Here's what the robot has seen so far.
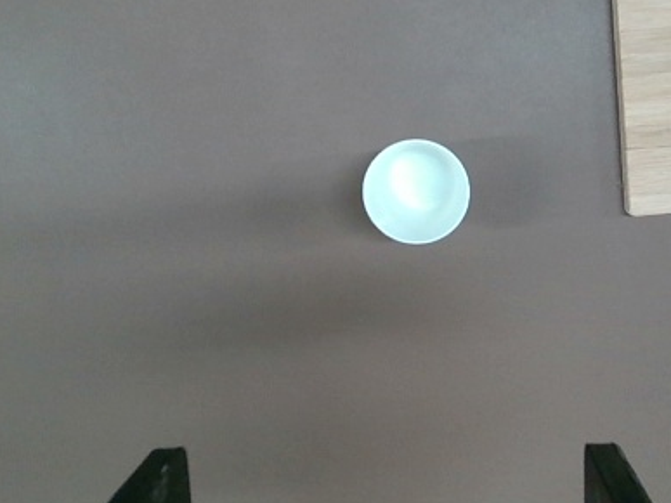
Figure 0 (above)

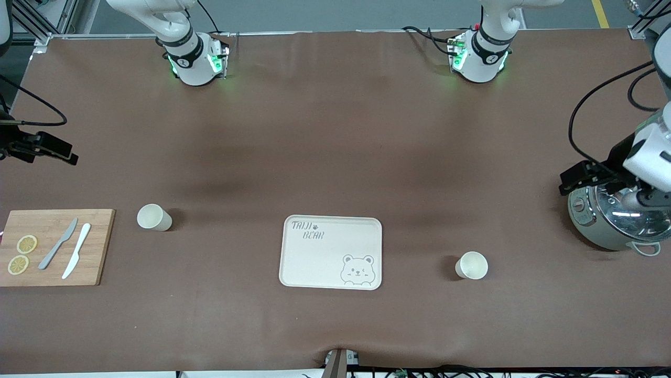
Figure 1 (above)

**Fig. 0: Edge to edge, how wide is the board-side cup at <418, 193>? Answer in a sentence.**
It measures about 7.9 cm.

